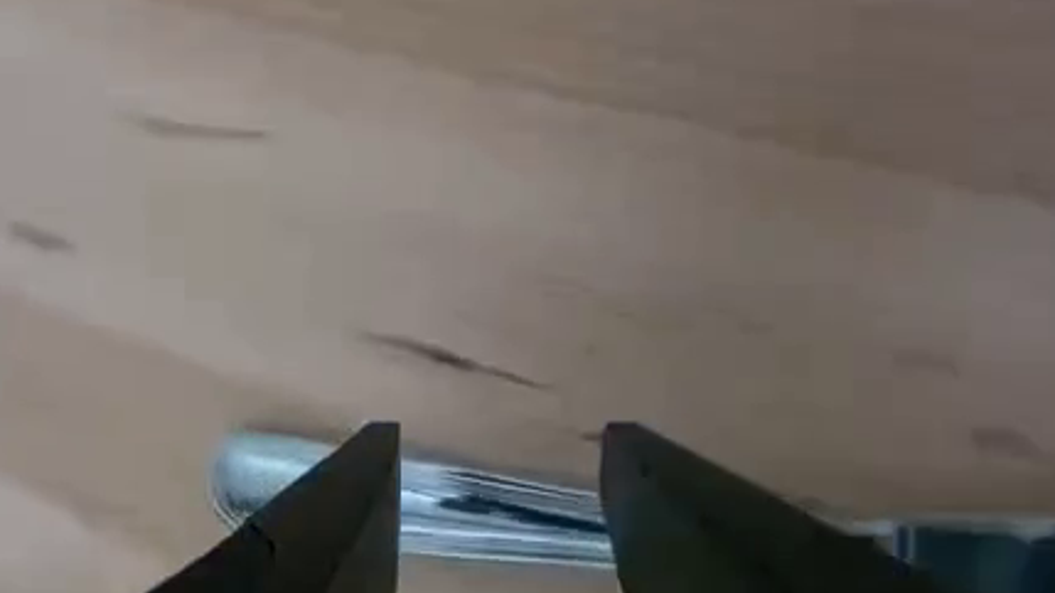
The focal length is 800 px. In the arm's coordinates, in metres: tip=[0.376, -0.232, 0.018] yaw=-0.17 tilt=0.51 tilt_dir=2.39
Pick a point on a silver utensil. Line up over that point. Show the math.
Silver utensil: pixel (458, 505)
Where the gripper would land: (550, 417)
Error right in the image ~ -0.015 m
Error up in the image ~ -0.016 m
Image right, in the arm's axes = (cos(yaw), sin(yaw)) = (cos(-0.17), sin(-0.17)) = (0.986, -0.169)
Image up, in the arm's axes = (-sin(yaw), cos(yaw)) = (0.169, 0.986)
Move = error right * image right + error up * image up = -0.015 * (0.986, -0.169) + (-0.016) * (0.169, 0.986) = (-0.017, -0.013) m
New position = tip + move = (0.376, -0.232) + (-0.017, -0.013) = (0.359, -0.245) m
Distance to move = sqrt((-0.017)**2 + (-0.013)**2) = 0.021 m
Already lined up (within 0.02 m)? 0.021 >= 0.02, so no
